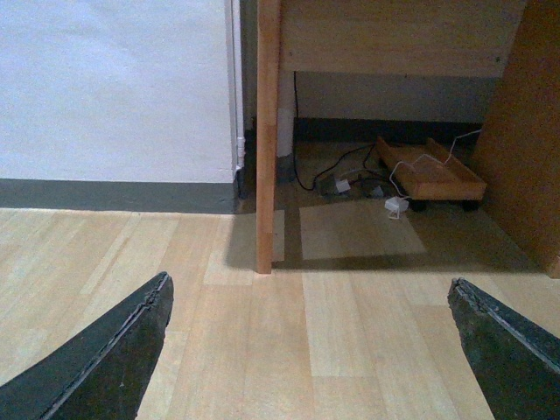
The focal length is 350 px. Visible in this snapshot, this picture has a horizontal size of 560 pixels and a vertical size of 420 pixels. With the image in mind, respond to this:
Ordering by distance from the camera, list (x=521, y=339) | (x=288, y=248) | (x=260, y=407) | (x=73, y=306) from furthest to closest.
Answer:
(x=288, y=248) → (x=73, y=306) → (x=260, y=407) → (x=521, y=339)

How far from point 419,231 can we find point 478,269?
0.671ft

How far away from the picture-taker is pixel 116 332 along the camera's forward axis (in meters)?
0.073

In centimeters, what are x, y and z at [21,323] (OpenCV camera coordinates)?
(-54.9, 23.0, 73.6)

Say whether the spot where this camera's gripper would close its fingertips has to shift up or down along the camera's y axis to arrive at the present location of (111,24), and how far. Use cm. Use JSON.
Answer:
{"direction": "up", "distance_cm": 49.0}

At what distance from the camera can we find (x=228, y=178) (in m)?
1.065

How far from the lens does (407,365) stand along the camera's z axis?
0.671m

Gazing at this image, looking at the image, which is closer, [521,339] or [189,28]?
[521,339]

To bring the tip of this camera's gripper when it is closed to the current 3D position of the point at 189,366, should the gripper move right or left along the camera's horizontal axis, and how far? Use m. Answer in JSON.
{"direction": "left", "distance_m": 0.180}

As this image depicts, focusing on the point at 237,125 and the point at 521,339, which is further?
the point at 237,125

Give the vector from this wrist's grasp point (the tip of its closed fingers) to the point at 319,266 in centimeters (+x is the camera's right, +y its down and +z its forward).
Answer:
(9.8, 11.5, 82.6)

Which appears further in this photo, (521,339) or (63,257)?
(63,257)

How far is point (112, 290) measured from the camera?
2.712 ft

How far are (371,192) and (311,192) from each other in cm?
21.9

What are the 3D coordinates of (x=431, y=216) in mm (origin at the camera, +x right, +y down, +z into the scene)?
(508, 5, 1162)

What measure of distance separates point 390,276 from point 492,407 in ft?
2.818

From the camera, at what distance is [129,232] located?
102.6 cm

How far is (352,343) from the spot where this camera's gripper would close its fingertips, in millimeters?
674

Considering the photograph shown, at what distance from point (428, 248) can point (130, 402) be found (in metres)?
1.044

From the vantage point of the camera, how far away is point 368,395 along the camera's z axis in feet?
2.020

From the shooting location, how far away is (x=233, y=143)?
1032 millimetres

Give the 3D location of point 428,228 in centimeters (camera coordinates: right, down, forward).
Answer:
(46.9, 4.4, 109.9)

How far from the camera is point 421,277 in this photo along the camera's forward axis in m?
0.899

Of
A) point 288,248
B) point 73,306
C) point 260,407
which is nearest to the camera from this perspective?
point 260,407

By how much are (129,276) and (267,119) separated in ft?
1.699

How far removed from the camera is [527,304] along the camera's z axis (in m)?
0.824

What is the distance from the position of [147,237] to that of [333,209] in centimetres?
59.7
